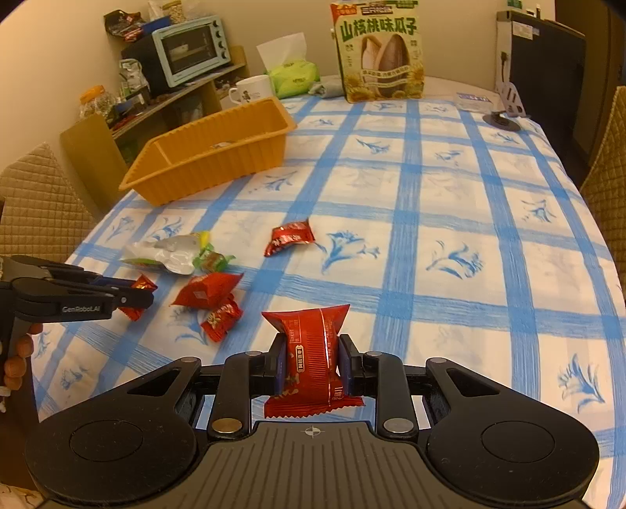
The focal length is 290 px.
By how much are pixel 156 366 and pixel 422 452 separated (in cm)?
24.8

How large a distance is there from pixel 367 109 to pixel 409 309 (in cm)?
49.3

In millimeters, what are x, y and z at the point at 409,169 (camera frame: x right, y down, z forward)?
(132, -138, 367)

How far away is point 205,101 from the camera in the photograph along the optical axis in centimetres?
114.5

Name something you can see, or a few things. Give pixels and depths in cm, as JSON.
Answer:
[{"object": "sunflower seed bag", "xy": [377, 50], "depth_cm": 48.5}, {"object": "longer red snack packet", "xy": [313, 357], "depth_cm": 12.4}]

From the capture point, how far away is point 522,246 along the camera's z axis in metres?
0.25

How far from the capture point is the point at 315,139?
1.526ft

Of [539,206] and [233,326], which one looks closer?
[233,326]

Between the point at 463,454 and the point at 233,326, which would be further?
the point at 233,326

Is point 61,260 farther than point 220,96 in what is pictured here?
No

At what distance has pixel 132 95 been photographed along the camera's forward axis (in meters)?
0.82

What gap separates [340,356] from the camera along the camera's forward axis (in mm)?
122

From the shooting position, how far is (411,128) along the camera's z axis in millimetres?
458

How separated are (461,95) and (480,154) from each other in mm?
248

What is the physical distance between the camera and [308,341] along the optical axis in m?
0.13

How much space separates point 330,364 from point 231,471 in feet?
0.27

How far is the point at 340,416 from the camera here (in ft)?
0.56

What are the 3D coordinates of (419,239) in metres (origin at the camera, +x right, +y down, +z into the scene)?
(0.108, -0.031, 0.280)
